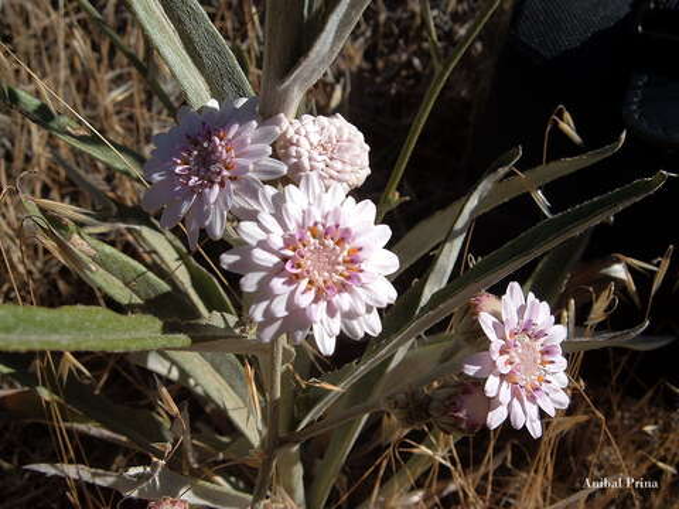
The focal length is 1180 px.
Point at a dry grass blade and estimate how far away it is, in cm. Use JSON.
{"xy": [659, 276], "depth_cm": 21.9}
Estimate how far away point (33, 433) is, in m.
0.274
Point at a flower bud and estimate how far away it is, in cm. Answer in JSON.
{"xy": [324, 150], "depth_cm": 18.0}
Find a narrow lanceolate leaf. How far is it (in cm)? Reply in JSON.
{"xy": [497, 272], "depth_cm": 17.5}
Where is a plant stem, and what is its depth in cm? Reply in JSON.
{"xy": [331, 423], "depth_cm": 19.8}
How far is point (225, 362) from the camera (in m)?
0.228
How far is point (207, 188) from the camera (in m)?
0.173
